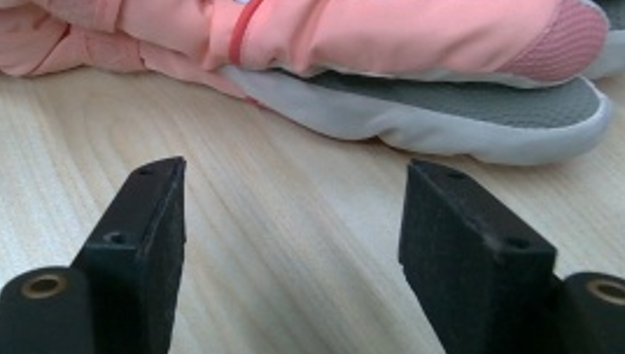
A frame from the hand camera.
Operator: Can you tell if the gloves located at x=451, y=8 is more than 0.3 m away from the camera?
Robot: No.
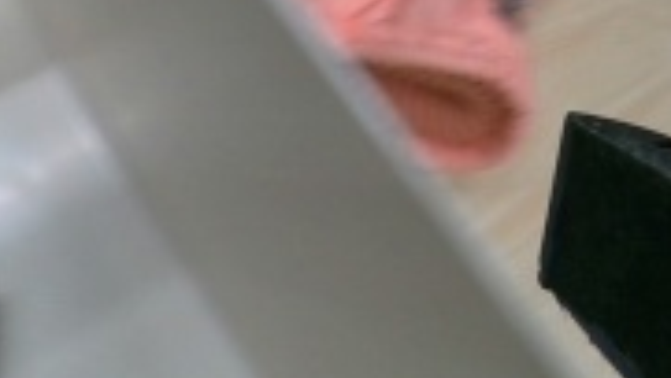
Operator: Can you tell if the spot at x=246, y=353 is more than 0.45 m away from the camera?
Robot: No.
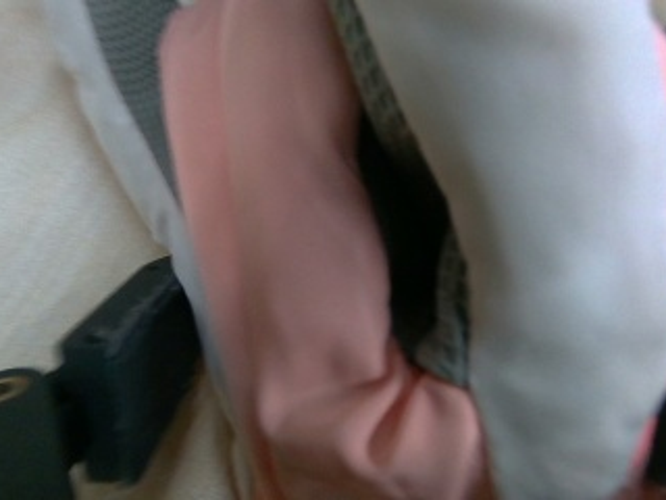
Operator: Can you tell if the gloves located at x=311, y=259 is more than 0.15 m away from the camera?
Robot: No.
